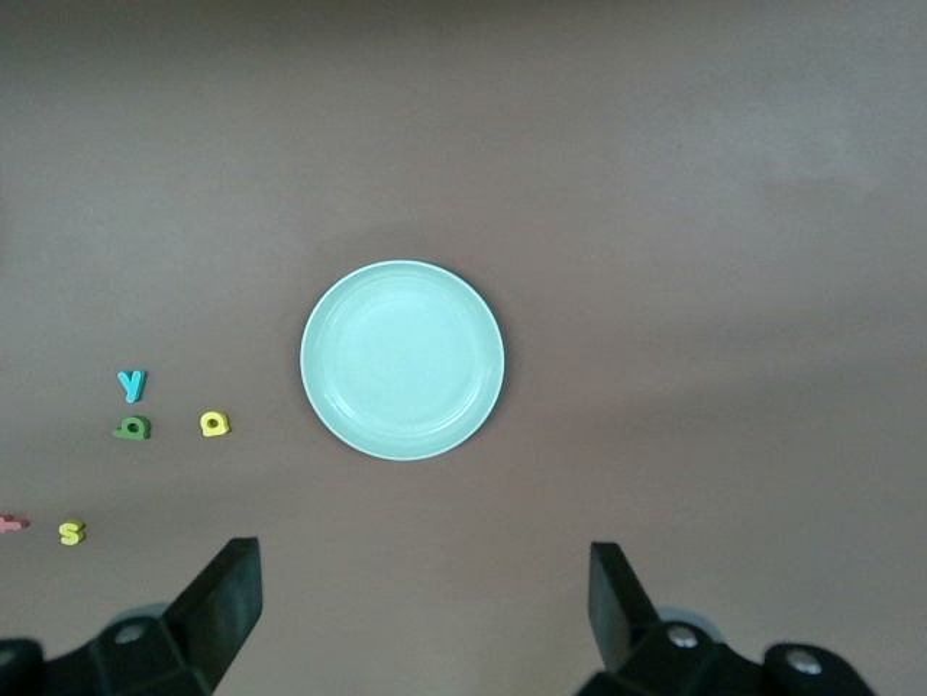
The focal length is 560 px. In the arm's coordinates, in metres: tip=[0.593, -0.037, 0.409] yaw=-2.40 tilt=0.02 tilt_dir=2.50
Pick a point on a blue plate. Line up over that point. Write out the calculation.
Blue plate: pixel (403, 355)
Spot straight below the gripper: (450, 353)
Error right in the image: about -0.048 m
Error up in the image: about -0.002 m
Image right, in the arm's axes = (cos(yaw), sin(yaw)) = (cos(-2.40), sin(-2.40)) = (-0.737, -0.675)
Image up, in the arm's axes = (-sin(yaw), cos(yaw)) = (0.675, -0.737)
Move = error right * image right + error up * image up = -0.048 * (-0.737, -0.675) + (-0.002) * (0.675, -0.737) = (0.034, 0.034) m
Target = tip + move = (0.593, -0.037) + (0.034, 0.034) = (0.627, -0.003) m
Length of the move = sqrt(0.034^2 + 0.034^2) = 0.048 m
Lined up already (within 0.02 m)? 0.048 >= 0.02, so no
